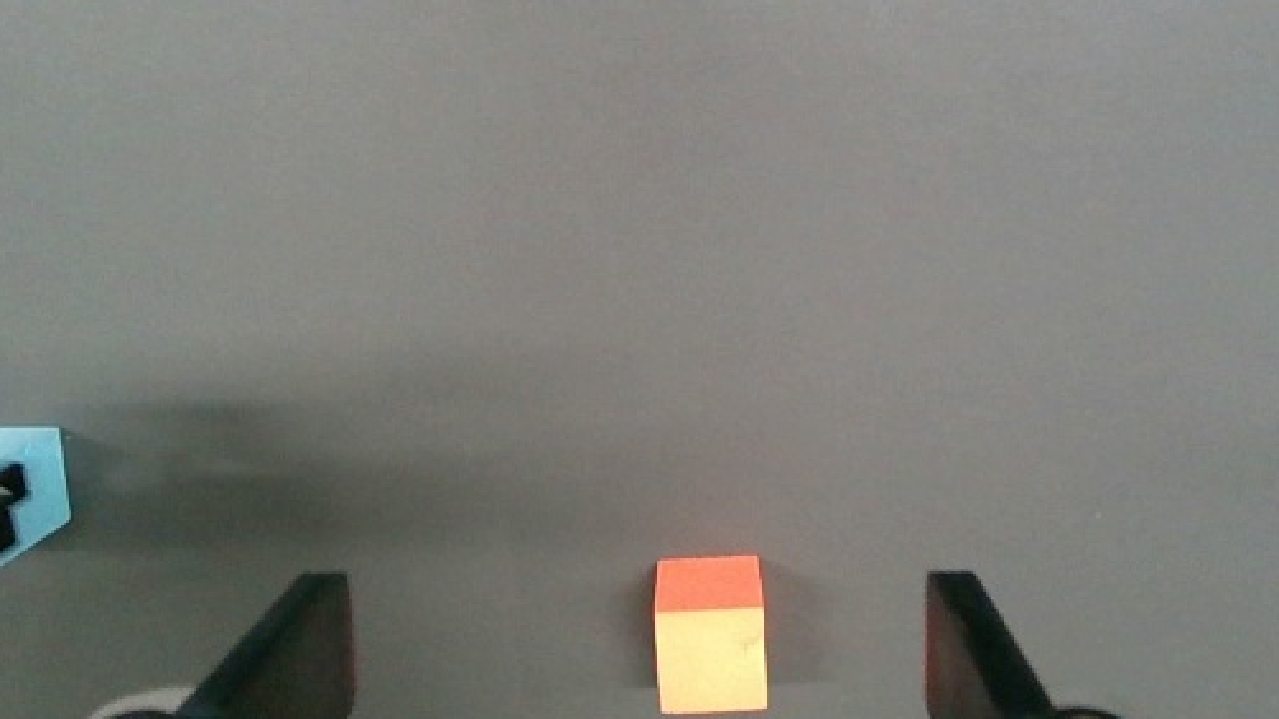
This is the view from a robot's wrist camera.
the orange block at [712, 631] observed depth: 545 millimeters.
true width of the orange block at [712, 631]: 62 millimeters.
